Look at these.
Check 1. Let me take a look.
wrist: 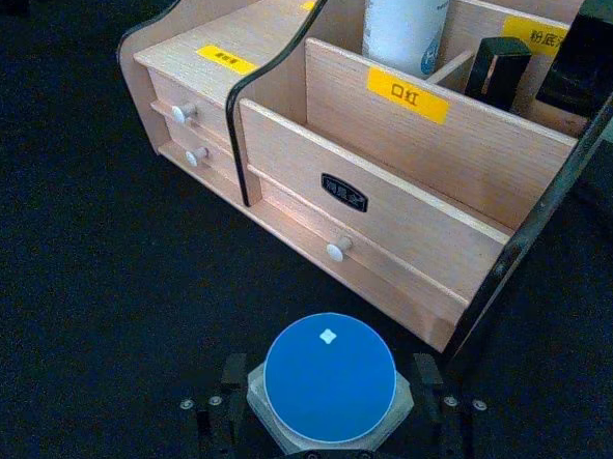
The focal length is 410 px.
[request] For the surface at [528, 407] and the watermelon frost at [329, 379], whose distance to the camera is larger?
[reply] the surface at [528, 407]
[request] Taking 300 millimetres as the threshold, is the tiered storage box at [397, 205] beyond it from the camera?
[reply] no
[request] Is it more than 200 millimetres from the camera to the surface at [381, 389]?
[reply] no
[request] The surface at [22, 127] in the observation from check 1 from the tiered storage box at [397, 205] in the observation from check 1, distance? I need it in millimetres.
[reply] 360 millimetres
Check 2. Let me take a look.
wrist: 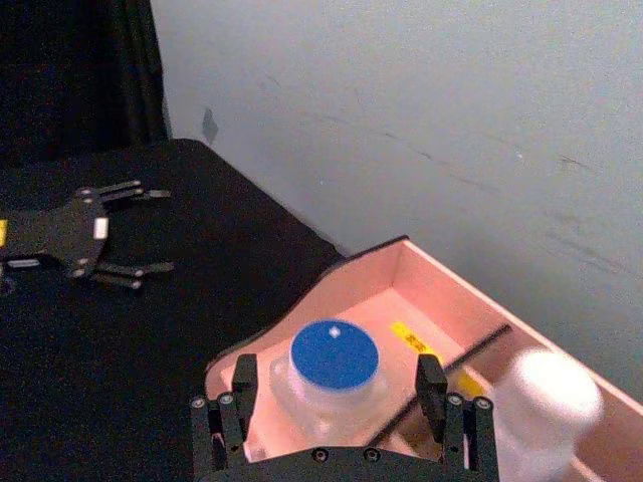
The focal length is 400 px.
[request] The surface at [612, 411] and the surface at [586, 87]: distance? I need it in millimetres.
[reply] 205 millimetres
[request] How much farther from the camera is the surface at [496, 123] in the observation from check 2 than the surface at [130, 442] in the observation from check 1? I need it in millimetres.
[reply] 119 millimetres
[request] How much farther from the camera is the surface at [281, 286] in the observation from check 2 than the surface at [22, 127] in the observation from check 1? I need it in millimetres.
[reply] 109 millimetres
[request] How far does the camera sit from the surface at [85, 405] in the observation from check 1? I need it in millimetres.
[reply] 210 millimetres
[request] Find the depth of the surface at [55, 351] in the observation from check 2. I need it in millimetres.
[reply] 378 millimetres
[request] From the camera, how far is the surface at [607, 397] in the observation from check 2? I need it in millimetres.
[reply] 230 millimetres
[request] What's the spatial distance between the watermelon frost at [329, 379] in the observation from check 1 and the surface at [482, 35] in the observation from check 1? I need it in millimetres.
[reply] 205 millimetres
